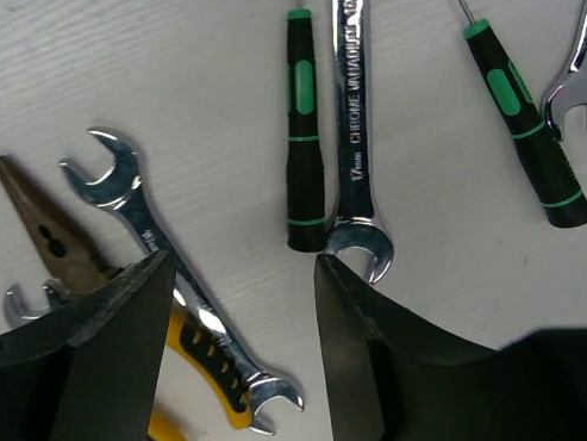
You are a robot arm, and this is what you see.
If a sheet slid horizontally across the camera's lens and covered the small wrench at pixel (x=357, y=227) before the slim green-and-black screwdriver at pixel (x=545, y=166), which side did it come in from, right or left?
left
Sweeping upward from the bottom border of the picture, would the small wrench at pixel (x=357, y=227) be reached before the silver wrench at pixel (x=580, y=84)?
yes
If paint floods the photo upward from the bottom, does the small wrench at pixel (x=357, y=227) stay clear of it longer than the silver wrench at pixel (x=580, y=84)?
no
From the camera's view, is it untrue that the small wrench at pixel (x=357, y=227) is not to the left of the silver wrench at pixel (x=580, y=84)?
yes
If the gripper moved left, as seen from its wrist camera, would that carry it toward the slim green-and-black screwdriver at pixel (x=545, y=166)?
no
